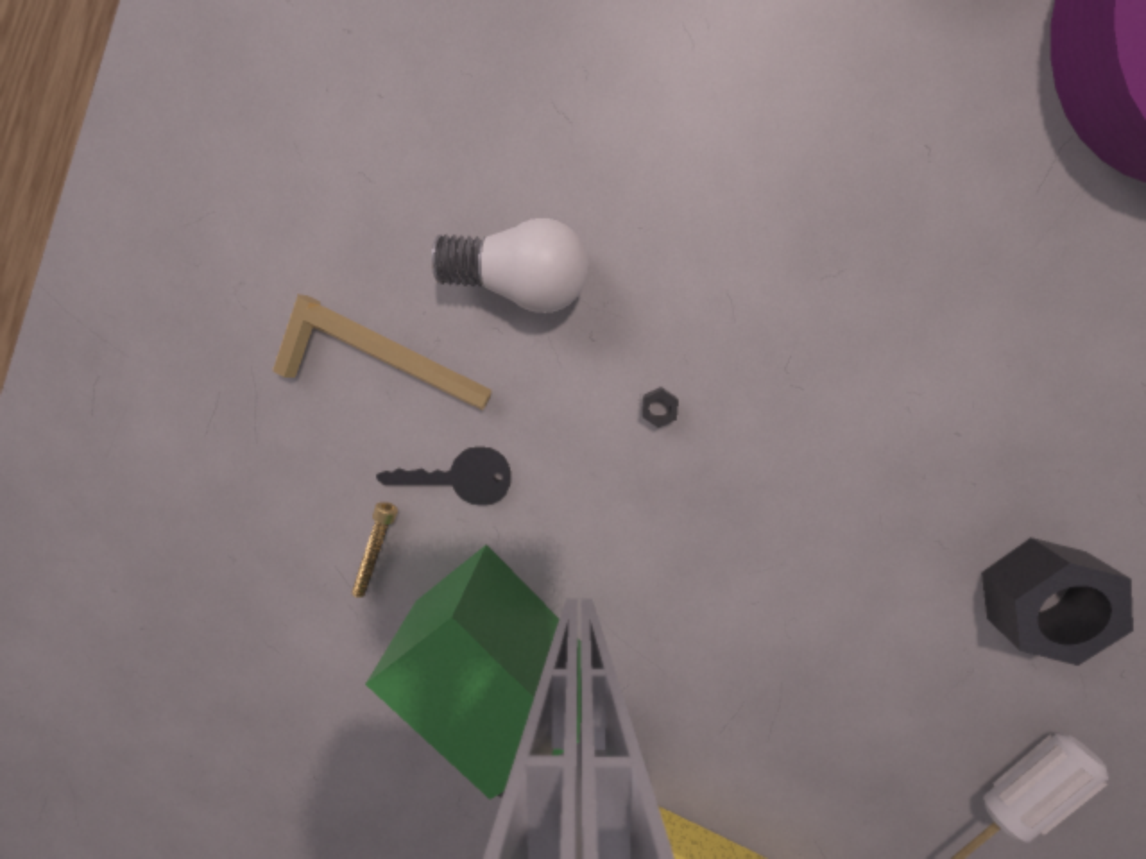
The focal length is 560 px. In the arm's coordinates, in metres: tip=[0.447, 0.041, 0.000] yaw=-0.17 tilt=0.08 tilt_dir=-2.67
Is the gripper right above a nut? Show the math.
Nut: at (668, 414)
Where the gripper would land: (594, 487)
Gap right in the image ≈ 0.028 m
Gap up in the image ≈ 0.032 m
Image right, in the arm's axes = (cos(yaw), sin(yaw)) = (cos(-0.17), sin(-0.17)) = (0.986, -0.169)
Image up, in the arm's axes = (-sin(yaw), cos(yaw)) = (0.169, 0.986)
Move = gap right × image right + gap up × image up = 0.028 × (0.986, -0.169) + 0.032 × (0.169, 0.986) = (0.033, 0.027) m
New position = tip + move = (0.447, 0.041) + (0.033, 0.027) = (0.480, 0.068) m
Length of the move = √(0.033² + 0.027²) = 0.043 m
Lined up (within 0.02 m)? 0.043 ≥ 0.02, so no
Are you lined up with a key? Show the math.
Key: at (461, 476)
Where the gripper would land: (594, 487)
Gap right in the image ≈ -0.055 m
Gap up in the image ≈ 0.005 m
Image right, in the arm's axes = (cos(yaw), sin(yaw)) = (cos(-0.17), sin(-0.17)) = (0.986, -0.169)
Image up, in the arm's axes = (-sin(yaw), cos(yaw)) = (0.169, 0.986)
Move = gap right × image right + gap up × image up = -0.055 × (0.986, -0.169) + 0.005 × (0.169, 0.986) = (-0.053, 0.014) m
New position = tip + move = (0.447, 0.041) + (-0.053, 0.014) = (0.394, 0.055) m
Length of the move = √((-0.053)² + 0.014²) = 0.055 m
Lined up (within 0.02 m)? 0.055 ≥ 0.02, so no
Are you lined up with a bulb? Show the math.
Bulb: at (518, 263)
Where the gripper would land: (594, 487)
Gap right in the image ≈ -0.024 m
Gap up in the image ≈ 0.087 m
Image right, in the arm's axes = (cos(yaw), sin(yaw)) = (cos(-0.17), sin(-0.17)) = (0.986, -0.169)
Image up, in the arm's axes = (-sin(yaw), cos(yaw)) = (0.169, 0.986)
Move = gap right × image right + gap up × image up = -0.024 × (0.986, -0.169) + 0.087 × (0.169, 0.986) = (-0.009, 0.090) m
New position = tip + move = (0.447, 0.041) + (-0.009, 0.090) = (0.438, 0.131) m
Length of the move = √((-0.009)² + 0.090²) = 0.090 m
Lined up (within 0.02 m)? 0.090 ≥ 0.02, so no
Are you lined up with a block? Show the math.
Block: at (471, 668)
Where the gripper would land: (594, 487)
Gap right in the image ≈ -0.041 m
Gap up in the image ≈ -0.047 m
Image right, in the arm's axes = (cos(yaw), sin(yaw)) = (cos(-0.17), sin(-0.17)) = (0.986, -0.169)
Image up, in the arm's axes = (-sin(yaw), cos(yaw)) = (0.169, 0.986)
Move = gap right × image right + gap up × image up = -0.041 × (0.986, -0.169) + (-0.047) × (0.169, 0.986) = (-0.048, -0.039) m
New position = tip + move = (0.447, 0.041) + (-0.048, -0.039) = (0.399, 0.002) m
Length of the move = √((-0.048)² + (-0.039)²) = 0.062 m
Lined up (within 0.02 m)? 0.062 ≥ 0.02, so no
